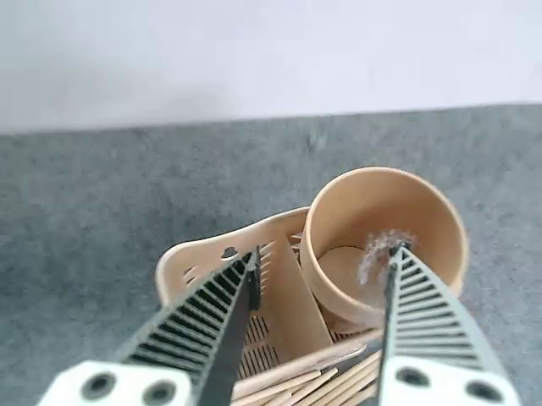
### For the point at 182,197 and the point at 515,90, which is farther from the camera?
point at 515,90

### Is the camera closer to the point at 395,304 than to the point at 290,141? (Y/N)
Y.

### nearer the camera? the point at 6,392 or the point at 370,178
point at 370,178

